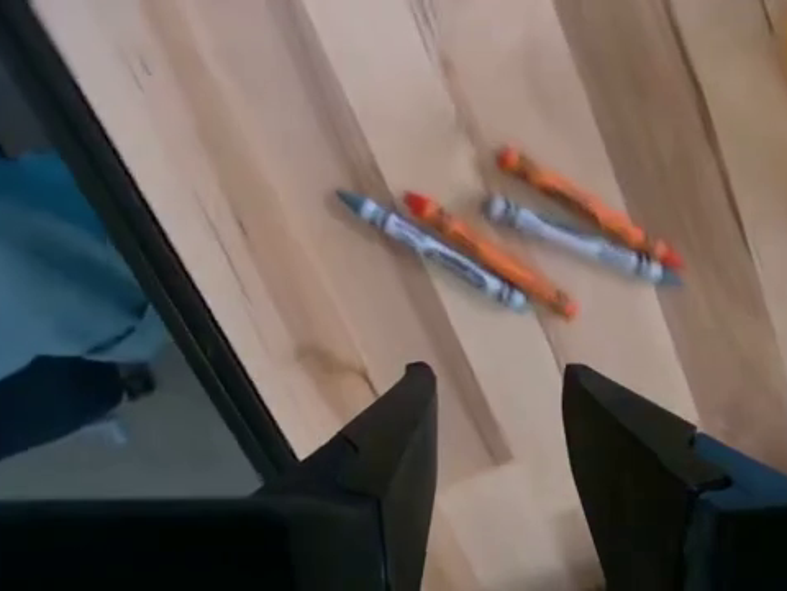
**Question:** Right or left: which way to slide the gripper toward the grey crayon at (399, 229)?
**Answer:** For the grey crayon at (399, 229), it's left.

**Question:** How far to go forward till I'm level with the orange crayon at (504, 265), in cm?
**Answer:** Something like 11.8cm.

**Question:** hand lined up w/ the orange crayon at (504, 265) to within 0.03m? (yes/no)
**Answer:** Yes.

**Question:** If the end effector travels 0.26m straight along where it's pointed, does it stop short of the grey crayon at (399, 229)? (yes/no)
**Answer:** No.

